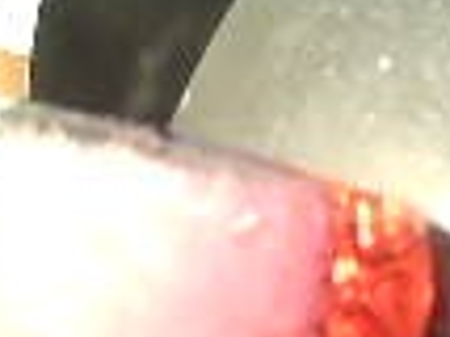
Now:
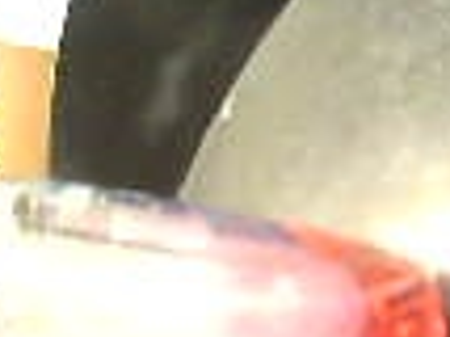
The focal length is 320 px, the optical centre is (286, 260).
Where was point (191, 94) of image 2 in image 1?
[156, 83]
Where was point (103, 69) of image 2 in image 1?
[74, 63]
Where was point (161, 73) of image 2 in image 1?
[128, 64]
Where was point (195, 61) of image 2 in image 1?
[158, 51]
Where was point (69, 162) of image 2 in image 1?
hidden
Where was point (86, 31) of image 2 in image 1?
[57, 29]
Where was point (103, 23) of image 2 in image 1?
[72, 21]
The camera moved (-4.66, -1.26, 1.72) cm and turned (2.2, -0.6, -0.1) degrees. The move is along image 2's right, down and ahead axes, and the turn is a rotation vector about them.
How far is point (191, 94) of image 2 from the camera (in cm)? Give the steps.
In image 1: (156, 83)
Lens distortion: too large to triangulate
Estimated depth: about 35.2 cm
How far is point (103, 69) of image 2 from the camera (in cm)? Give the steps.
In image 1: (74, 63)
Lens distortion: too large to triangulate
Estimated depth: about 29.4 cm
